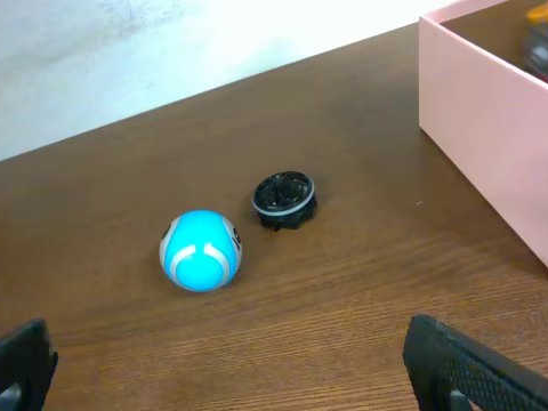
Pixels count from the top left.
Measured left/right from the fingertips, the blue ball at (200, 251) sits 2.1 centimetres to the left.
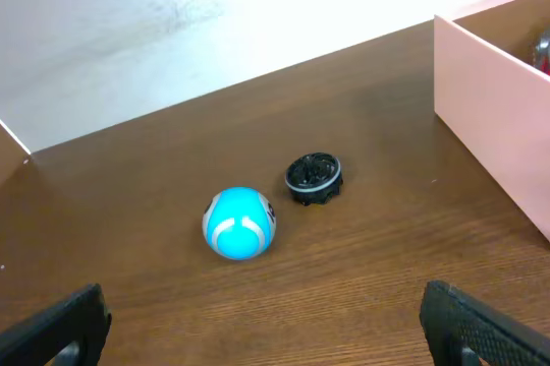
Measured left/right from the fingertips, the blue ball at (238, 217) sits 2.1 centimetres to the left.
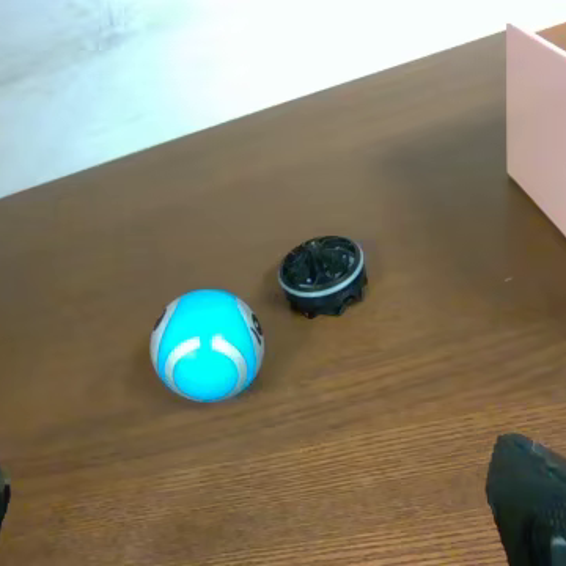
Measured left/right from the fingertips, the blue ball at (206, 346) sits 2.1 centimetres to the left.
